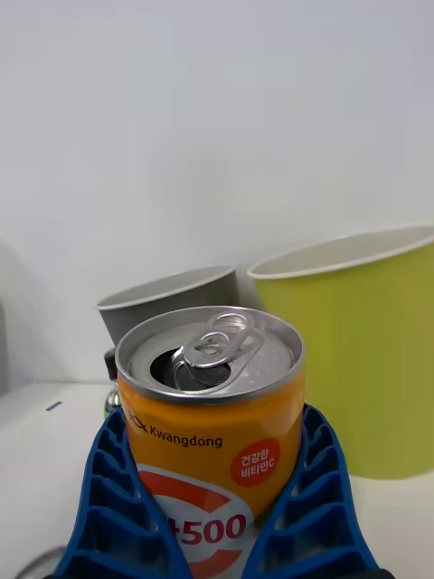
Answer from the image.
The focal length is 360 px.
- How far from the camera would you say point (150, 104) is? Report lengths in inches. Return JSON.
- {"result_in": 22.1}
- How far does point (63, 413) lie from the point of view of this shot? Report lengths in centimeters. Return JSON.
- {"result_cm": 74.9}
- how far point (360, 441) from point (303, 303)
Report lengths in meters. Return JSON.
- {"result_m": 0.158}
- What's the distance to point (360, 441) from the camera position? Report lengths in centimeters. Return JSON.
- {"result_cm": 35.5}
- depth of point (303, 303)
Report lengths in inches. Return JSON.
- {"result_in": 12.8}
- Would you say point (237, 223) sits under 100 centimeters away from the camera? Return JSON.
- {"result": true}
